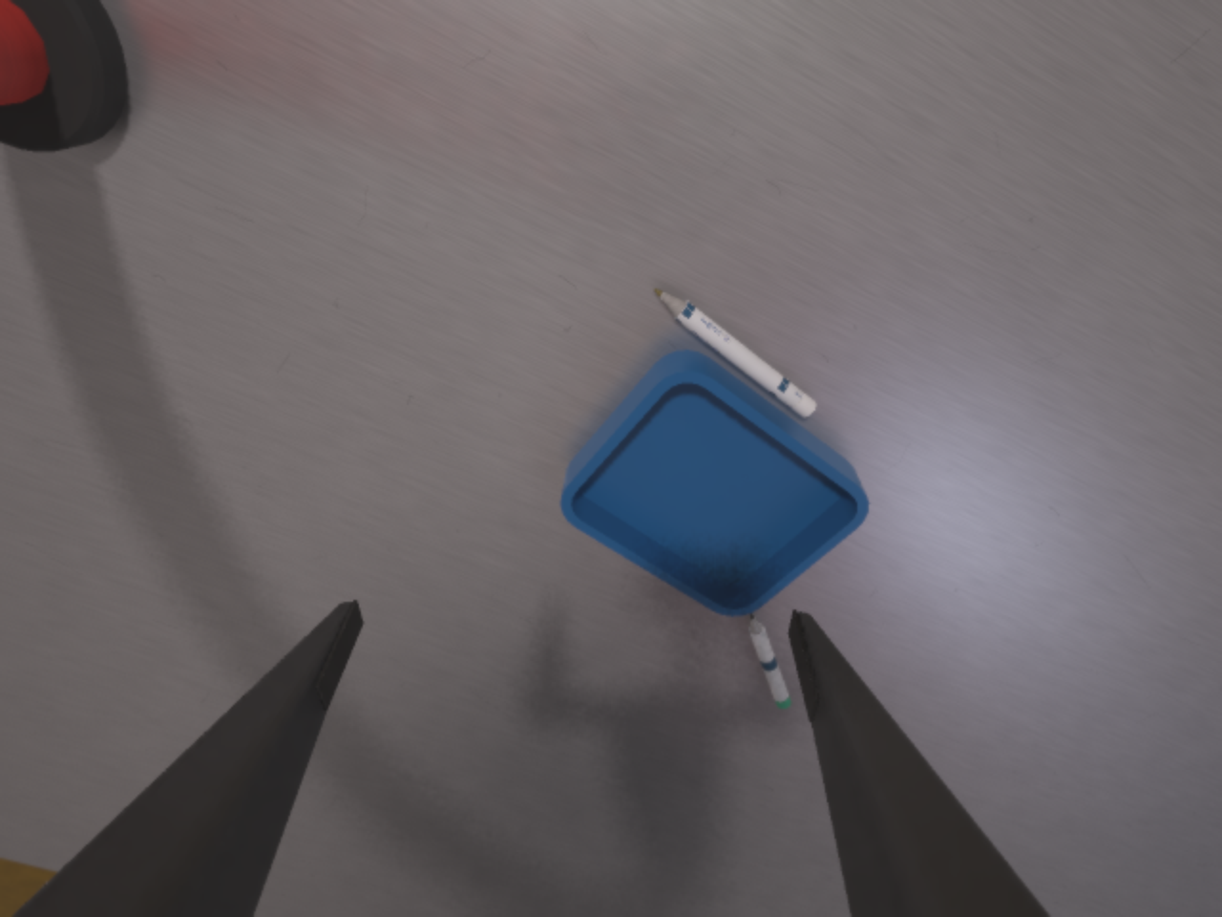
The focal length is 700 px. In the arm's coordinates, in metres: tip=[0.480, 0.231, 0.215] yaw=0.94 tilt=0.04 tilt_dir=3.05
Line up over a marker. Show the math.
Marker: at (737, 354)
Going straight down, the gripper lands at: (616, 269)
Gap right in the image ≈ 0.067 m
Gap up in the image ≈ -0.041 m
Image right, in the arm's axes = (cos(yaw), sin(yaw)) = (cos(0.94), sin(0.94)) = (0.590, 0.808)
Image up, in the arm's axes = (-sin(yaw), cos(yaw)) = (-0.808, 0.590)
Move = gap right · image right + gap up · image up = 0.067 · (0.590, 0.808) + (-0.041) · (-0.808, 0.590) = (0.073, 0.030) m
Target = tip + move = (0.480, 0.231) + (0.073, 0.030) = (0.553, 0.261) m
Distance to move = √(0.073² + 0.030²) = 0.079 m
Lined up before moving (within 0.02 m)? 0.079 ≥ 0.02, so no
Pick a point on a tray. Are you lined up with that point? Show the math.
Tray: at (711, 488)
Going straight down, the gripper lands at: (616, 269)
Gap right in the image ≈ 0.062 m
Gap up in the image ≈ -0.137 m
Image right, in the arm's axes = (cos(yaw), sin(yaw)) = (cos(0.94), sin(0.94)) = (0.590, 0.808)
Image up, in the arm's axes = (-sin(yaw), cos(yaw)) = (-0.808, 0.590)
Move = gap right · image right + gap up · image up = 0.062 · (0.590, 0.808) + (-0.137) · (-0.808, 0.590) = (0.147, -0.031) m
Target = tip + move = (0.480, 0.231) + (0.147, -0.031) = (0.627, 0.200) m
Distance to move = √(0.147² + (-0.031)²) = 0.150 m
Lined up (within 0.02 m)? 0.150 ≥ 0.02, so no
